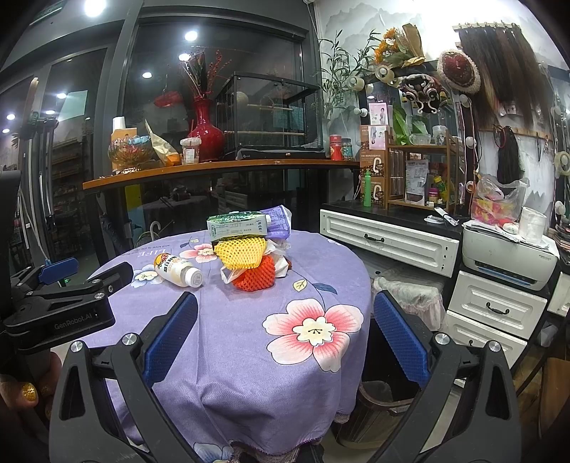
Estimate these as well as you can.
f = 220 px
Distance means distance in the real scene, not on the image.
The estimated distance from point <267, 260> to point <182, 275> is 18.2 cm.
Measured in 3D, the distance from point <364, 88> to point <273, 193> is 116.3 cm.
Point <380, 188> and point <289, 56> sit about 150.1 cm from each other.
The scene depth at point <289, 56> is 154.2 cm.
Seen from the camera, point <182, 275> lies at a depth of 41.5 cm.
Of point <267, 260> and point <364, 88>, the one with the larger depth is point <364, 88>.
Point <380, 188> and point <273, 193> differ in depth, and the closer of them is point <380, 188>.
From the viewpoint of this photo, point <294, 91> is 132.6 cm away.
